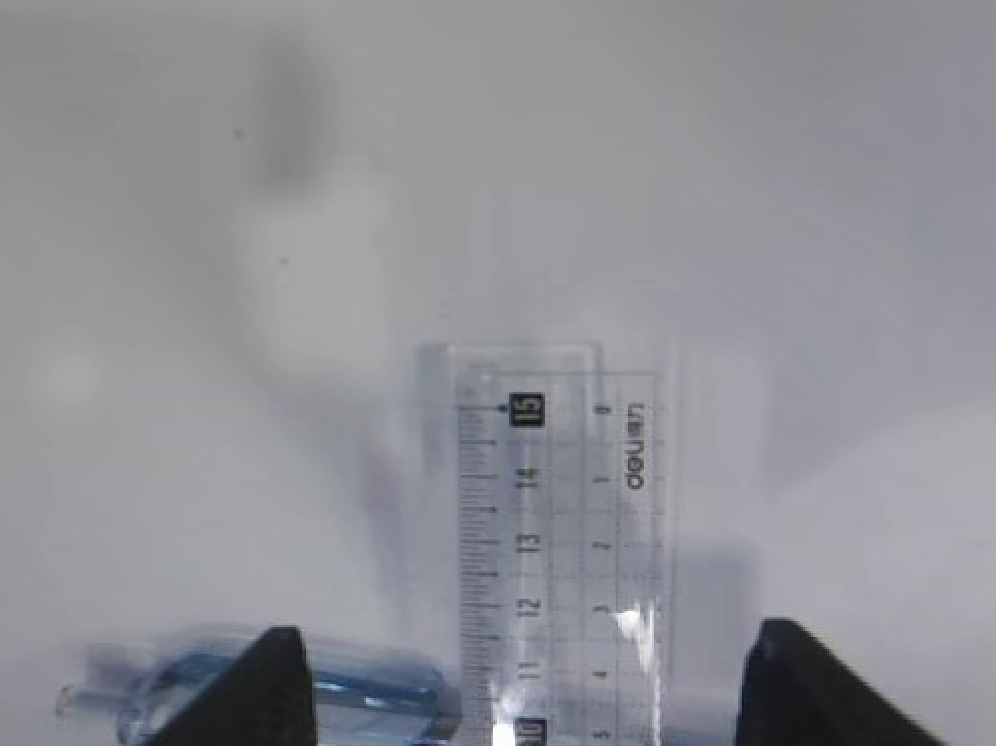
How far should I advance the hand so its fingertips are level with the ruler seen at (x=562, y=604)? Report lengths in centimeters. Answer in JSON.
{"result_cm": 2.8}

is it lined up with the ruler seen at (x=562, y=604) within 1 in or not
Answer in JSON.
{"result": true}

